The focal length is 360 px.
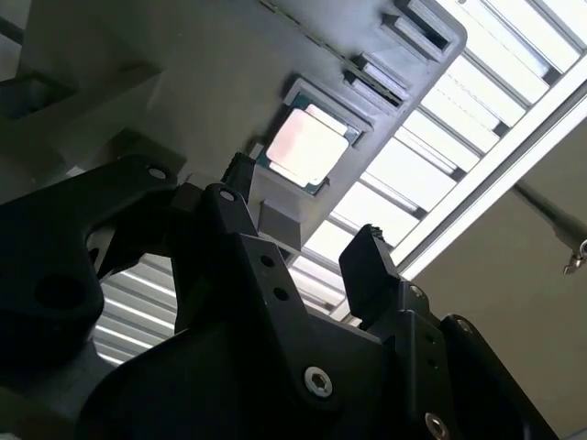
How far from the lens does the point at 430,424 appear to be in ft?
0.218

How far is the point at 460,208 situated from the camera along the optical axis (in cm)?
27.8

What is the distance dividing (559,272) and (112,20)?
1603 mm

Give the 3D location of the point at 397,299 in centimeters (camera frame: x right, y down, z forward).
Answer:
(3.3, 2.5, 11.4)

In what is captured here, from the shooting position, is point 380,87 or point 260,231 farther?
point 260,231

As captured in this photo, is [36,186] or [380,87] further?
[380,87]

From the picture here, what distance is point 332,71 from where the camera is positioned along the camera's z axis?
218 millimetres

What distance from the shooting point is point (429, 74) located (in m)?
0.218

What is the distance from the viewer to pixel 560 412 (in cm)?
187.0

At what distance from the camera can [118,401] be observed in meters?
0.053

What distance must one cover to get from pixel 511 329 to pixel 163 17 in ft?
5.658

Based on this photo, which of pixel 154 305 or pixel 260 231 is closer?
pixel 260 231

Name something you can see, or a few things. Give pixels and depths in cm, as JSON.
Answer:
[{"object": "cpu", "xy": [307, 148], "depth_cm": 22.9}]

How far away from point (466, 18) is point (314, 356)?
0.738 ft

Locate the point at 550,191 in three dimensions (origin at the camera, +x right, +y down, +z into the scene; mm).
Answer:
(854, -94, 1188)

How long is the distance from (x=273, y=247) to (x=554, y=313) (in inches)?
69.08

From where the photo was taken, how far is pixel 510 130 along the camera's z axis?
0.809 feet

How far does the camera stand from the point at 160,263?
304mm
